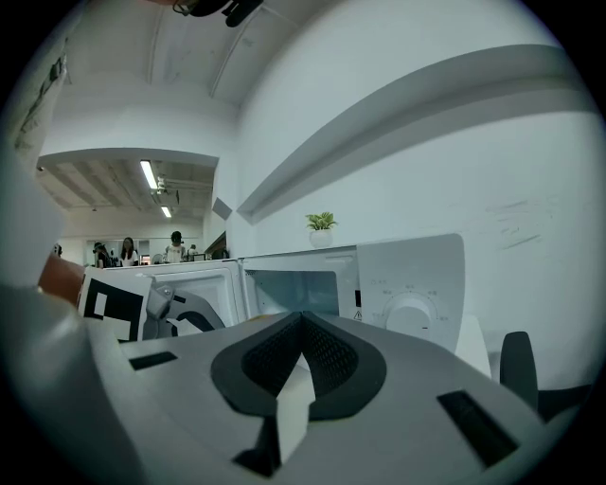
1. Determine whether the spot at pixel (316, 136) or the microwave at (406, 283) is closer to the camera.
It's the microwave at (406, 283).
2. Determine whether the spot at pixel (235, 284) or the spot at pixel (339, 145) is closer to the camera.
It's the spot at pixel (235, 284).
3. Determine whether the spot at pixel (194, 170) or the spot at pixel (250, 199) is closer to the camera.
It's the spot at pixel (250, 199).
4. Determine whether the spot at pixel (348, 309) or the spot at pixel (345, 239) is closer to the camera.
It's the spot at pixel (348, 309).
